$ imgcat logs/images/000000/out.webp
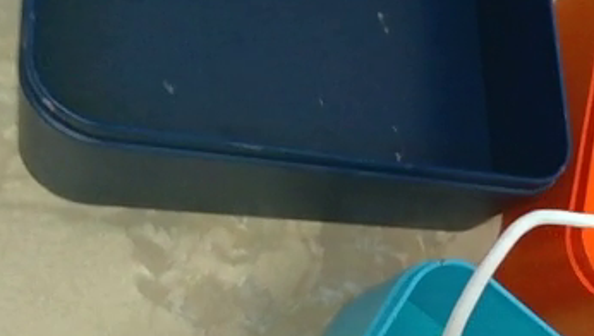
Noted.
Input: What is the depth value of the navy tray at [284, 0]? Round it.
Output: 0.32 m
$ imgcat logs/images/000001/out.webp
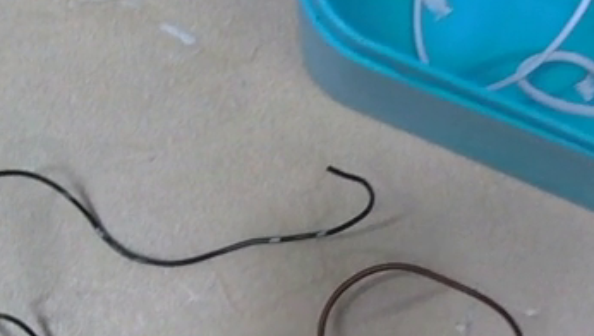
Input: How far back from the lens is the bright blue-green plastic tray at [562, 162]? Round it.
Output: 0.17 m
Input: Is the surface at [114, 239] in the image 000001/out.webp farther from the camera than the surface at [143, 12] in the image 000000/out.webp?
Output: no
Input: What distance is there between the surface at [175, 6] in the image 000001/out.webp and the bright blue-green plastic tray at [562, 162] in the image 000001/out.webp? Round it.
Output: 0.11 m
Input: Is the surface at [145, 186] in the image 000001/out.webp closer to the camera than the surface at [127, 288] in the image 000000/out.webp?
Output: yes
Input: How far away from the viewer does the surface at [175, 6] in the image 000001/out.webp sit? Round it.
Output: 0.21 m
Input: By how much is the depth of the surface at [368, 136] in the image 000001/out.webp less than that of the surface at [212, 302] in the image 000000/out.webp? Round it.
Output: 0.06 m
